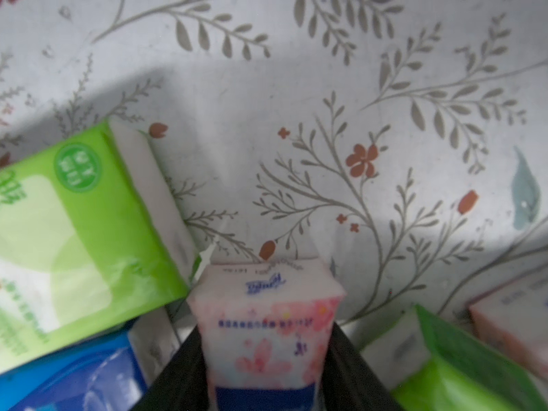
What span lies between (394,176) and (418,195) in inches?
0.53

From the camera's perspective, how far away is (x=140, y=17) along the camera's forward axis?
0.080 meters

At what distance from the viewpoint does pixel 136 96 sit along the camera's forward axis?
0.085 metres

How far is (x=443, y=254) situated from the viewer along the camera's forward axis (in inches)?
4.13

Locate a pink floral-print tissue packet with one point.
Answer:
(267, 306)

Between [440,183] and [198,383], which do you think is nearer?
[198,383]

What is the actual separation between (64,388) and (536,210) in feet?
0.634

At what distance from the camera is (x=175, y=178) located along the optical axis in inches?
3.58

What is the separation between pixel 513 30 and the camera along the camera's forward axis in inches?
3.52

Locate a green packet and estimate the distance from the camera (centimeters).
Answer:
[68,242], 6.6 centimeters

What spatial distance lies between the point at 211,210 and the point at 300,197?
0.037 m

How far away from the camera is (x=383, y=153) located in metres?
0.095

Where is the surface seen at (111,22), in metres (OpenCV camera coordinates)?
(-0.058, -0.061, 0.080)

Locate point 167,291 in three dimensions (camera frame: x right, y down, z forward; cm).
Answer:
(-3.3, 2.5, 7.1)

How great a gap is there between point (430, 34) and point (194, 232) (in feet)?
0.383

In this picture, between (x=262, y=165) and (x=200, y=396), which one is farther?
(x=262, y=165)

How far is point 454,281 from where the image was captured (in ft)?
0.354

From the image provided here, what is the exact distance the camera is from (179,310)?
0.328ft
